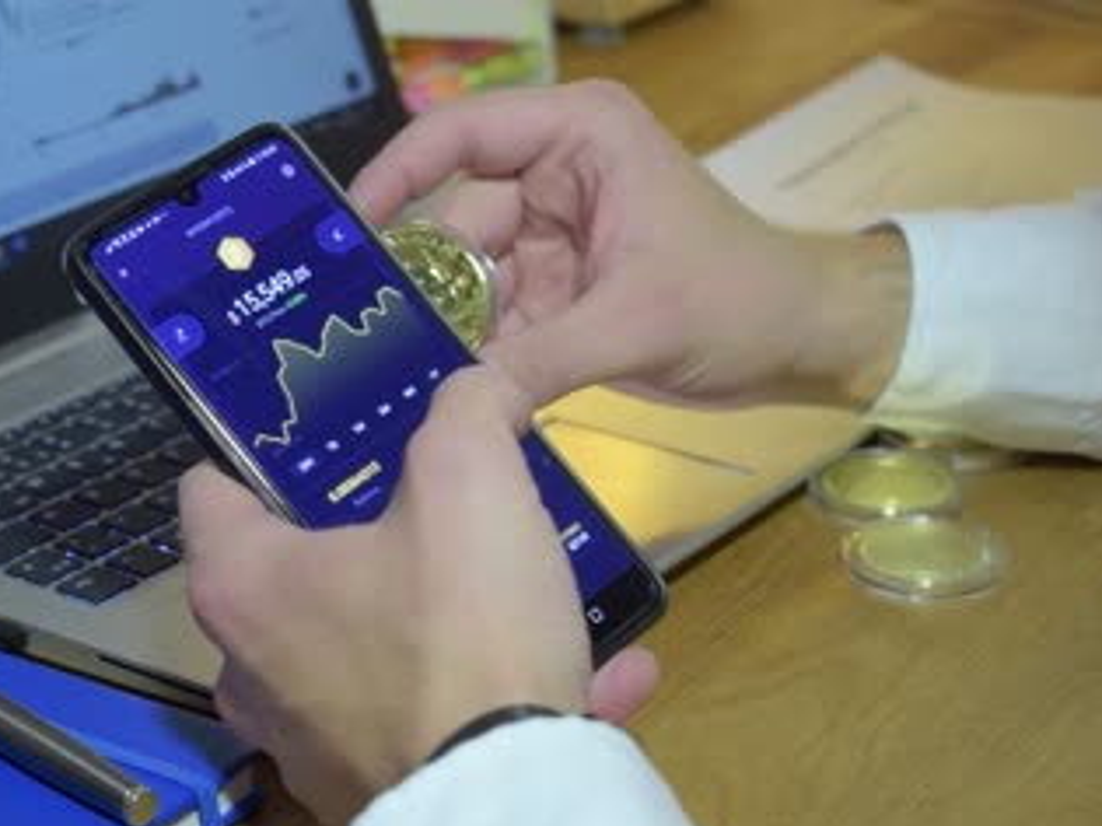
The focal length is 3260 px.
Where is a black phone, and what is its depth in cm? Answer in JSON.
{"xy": [309, 351], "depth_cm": 81.5}
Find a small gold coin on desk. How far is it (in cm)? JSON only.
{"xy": [886, 484], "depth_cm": 92.0}
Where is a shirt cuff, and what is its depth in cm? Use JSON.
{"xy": [1002, 323], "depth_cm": 93.5}
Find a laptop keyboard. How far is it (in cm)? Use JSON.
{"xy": [54, 495], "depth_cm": 92.0}
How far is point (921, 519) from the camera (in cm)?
90.3
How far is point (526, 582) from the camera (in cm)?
72.5
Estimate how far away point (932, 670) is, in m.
0.840
